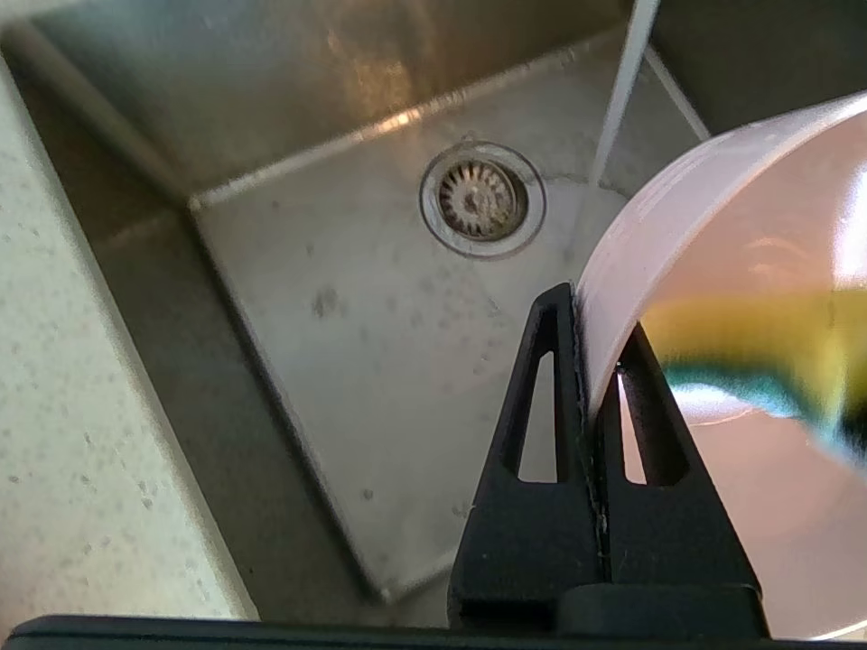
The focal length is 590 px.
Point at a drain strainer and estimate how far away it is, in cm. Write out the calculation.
Pixel: (482, 190)
Endpoints: (420, 199), (544, 199)
Span in the image = 544 - 420 = 124 px
Physical span ~ 11.3 cm
Distance from the camera = focal length * physical span / span in the image = 590 * 11.3 / 124 = 53.8 cm
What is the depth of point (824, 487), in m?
0.169
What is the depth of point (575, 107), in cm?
55.4
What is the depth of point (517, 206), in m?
0.544
